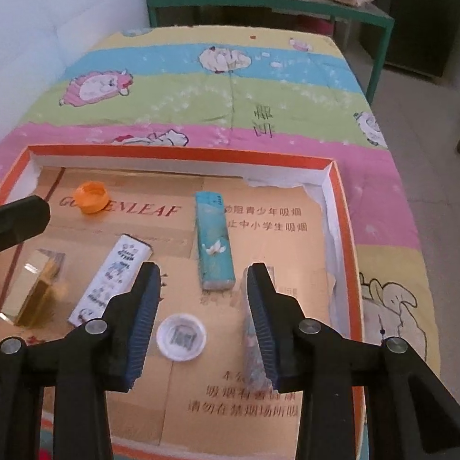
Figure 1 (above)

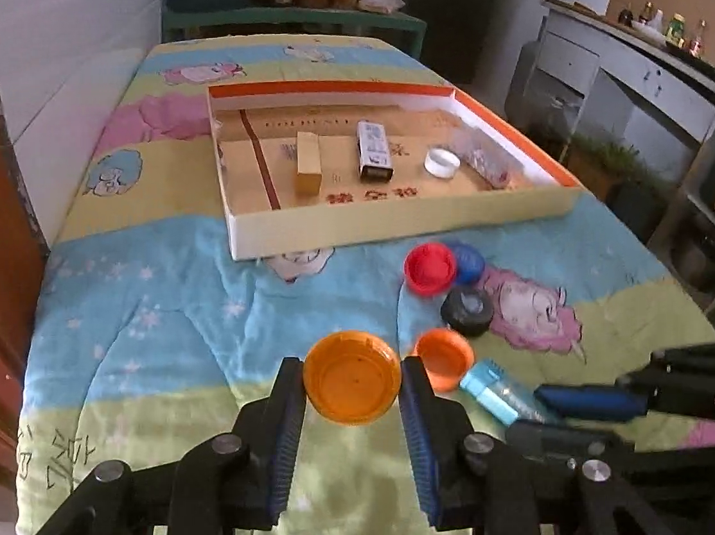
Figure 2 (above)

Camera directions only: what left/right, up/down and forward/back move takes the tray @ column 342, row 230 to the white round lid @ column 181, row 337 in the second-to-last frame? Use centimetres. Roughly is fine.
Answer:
11 cm left, 6 cm down, 3 cm back
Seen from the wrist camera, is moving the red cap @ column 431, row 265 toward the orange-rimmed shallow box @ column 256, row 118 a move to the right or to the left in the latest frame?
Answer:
left
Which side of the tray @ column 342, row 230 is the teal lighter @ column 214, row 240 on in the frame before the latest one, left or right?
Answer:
left
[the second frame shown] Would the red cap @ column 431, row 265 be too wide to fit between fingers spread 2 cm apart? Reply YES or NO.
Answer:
YES
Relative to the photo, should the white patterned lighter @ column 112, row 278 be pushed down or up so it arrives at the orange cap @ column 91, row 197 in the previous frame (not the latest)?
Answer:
up
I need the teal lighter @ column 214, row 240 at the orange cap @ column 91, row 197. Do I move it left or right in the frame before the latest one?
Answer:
left
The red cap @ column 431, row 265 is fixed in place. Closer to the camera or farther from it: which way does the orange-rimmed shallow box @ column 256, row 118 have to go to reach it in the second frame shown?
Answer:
closer
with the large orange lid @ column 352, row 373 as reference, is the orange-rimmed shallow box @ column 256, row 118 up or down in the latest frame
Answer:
up
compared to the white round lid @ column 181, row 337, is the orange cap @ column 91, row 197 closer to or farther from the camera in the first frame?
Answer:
farther
